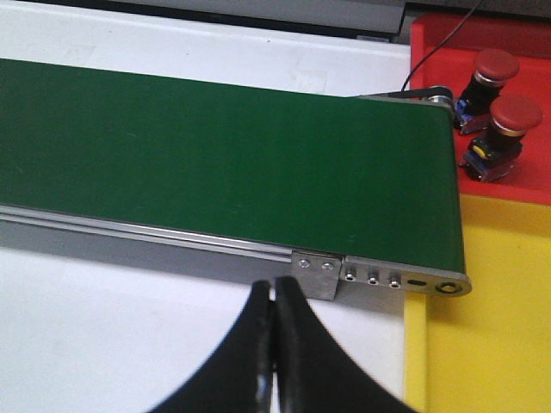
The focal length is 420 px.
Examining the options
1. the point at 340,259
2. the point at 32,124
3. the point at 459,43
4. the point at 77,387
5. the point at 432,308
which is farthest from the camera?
the point at 459,43

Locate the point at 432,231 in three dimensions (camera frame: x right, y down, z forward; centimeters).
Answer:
(10.6, 2.4, 28.3)

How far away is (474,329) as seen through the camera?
0.312 m

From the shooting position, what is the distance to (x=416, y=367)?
10.79 inches

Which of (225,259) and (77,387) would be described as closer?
(77,387)

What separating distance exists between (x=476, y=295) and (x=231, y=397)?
313mm

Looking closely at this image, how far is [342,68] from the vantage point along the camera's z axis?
0.487 m

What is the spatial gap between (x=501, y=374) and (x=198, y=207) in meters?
0.239

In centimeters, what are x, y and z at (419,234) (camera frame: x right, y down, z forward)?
(9.7, 2.5, 28.2)

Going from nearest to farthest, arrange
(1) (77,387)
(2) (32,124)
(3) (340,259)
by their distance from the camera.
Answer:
1. (3) (340,259)
2. (1) (77,387)
3. (2) (32,124)

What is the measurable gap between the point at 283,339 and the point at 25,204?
10.91 inches

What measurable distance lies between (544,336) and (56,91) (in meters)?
0.431

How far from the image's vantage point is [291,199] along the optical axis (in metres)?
0.300

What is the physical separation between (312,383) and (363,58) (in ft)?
1.576

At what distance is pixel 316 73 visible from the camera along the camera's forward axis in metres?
0.483

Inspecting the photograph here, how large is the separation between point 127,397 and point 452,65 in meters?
0.461

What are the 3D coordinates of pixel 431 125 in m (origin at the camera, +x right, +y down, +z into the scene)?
(0.127, -0.057, 0.339)

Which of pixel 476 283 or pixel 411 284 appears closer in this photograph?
pixel 411 284

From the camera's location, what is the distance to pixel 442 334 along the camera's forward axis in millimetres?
311

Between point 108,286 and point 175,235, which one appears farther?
point 108,286

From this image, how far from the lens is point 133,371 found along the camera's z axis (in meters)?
0.301

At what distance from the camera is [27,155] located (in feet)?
1.068

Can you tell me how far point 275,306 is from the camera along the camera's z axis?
0.315 ft
